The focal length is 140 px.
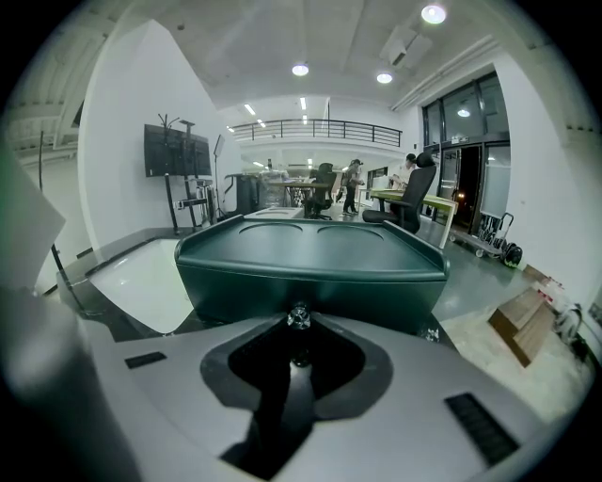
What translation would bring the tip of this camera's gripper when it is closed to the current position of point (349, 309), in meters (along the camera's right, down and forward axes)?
(0.049, 0.003, 0.007)

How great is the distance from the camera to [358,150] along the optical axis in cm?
443.9

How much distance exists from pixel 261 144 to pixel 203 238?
5897mm

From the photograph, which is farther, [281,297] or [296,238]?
[296,238]

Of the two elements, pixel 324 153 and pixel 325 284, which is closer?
pixel 325 284

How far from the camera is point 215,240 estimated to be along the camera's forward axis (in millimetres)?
146

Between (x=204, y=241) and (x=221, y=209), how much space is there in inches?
120.26

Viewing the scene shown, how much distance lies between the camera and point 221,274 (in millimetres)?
103

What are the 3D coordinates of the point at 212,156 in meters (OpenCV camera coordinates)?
(-1.579, -1.556, 2.052)

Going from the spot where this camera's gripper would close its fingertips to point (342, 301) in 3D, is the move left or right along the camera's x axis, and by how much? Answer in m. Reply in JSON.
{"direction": "right", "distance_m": 0.040}

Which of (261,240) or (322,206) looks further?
(322,206)

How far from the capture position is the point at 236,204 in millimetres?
2813

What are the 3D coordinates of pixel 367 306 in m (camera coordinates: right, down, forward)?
(0.050, 0.047, 0.096)

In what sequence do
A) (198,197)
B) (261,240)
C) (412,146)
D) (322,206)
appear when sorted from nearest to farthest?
(261,240) < (198,197) < (322,206) < (412,146)

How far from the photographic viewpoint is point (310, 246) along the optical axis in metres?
0.123

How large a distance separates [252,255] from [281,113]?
6.731 m

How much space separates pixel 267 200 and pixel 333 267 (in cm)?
281.9

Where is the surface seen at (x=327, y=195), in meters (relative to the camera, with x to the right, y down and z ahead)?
(0.503, -0.907, 2.538)

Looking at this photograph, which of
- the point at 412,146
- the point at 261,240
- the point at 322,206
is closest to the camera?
the point at 261,240

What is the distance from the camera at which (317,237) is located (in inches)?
5.34

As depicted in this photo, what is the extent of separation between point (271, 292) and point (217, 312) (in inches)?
3.31

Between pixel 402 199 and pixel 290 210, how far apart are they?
5.037ft

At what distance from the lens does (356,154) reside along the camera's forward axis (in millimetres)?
4727

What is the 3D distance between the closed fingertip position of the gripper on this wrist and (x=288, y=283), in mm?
27

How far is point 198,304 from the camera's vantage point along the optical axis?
0.124m

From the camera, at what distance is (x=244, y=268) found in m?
0.102
